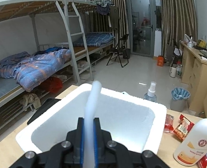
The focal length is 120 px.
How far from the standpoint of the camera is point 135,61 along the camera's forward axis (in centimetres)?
314.7

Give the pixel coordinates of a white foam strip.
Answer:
(93,98)

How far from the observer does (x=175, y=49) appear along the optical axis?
2361 mm

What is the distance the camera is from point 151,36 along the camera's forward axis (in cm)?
314.1

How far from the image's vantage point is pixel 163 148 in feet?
0.865

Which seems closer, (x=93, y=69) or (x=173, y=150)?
(x=173, y=150)

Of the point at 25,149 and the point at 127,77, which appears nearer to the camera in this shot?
the point at 25,149

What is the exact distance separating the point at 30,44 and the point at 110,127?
8.117 feet

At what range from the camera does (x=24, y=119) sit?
4.212 ft

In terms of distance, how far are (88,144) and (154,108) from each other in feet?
0.417

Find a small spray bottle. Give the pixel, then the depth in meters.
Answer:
(151,92), 0.325 meters

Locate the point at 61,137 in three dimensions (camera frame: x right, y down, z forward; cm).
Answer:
(-7.4, 9.8, 19.0)

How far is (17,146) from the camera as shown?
25.2cm

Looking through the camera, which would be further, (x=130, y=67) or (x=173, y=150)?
(x=130, y=67)

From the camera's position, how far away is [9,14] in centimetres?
113.9

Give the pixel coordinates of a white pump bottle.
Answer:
[198,142]

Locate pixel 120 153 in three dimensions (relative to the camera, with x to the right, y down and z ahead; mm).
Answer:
(13, 46, 69)

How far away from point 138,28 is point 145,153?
376.4cm

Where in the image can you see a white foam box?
[24, 137]

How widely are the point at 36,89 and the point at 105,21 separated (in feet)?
9.504

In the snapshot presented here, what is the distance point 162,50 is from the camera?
9.789ft
